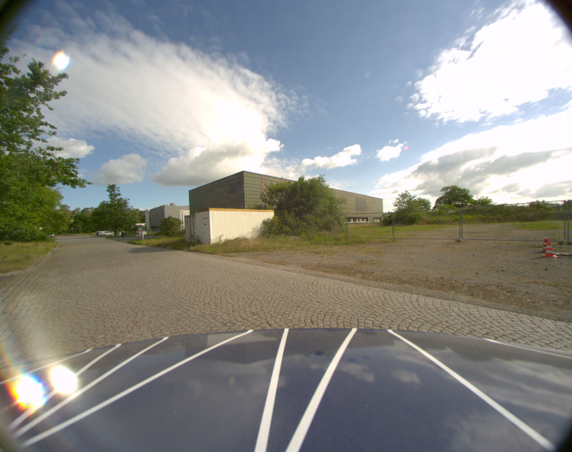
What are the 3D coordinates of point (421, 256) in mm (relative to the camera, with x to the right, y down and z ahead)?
(5878, 1214, 8792)

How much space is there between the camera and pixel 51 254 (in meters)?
15.6

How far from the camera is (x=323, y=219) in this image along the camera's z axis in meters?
23.5

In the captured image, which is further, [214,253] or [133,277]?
[214,253]

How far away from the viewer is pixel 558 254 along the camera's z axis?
7513mm

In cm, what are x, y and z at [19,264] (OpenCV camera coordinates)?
(-1301, 174, 975)

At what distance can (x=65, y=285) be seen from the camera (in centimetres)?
647

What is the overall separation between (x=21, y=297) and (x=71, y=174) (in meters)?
7.76

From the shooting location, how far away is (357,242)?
13.8 metres

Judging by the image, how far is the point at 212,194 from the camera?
1601 inches

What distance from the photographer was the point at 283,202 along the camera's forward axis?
22725 millimetres

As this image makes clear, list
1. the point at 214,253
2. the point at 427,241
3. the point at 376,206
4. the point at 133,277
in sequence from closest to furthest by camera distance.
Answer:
the point at 133,277
the point at 214,253
the point at 427,241
the point at 376,206

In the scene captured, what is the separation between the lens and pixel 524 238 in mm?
12811

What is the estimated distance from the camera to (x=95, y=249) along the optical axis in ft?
63.1

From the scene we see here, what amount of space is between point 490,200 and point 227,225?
249ft

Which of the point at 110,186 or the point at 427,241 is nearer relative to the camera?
the point at 427,241

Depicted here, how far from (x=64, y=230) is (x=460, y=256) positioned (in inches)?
1707

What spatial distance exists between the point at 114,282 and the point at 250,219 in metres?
10.5

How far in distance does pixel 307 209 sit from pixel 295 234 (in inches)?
176

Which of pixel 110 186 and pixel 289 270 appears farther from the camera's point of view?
pixel 110 186

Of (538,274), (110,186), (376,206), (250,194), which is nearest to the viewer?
(538,274)

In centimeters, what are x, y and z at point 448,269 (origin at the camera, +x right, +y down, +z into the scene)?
(510, 129, 632)

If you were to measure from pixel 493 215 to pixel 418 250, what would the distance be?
55775mm
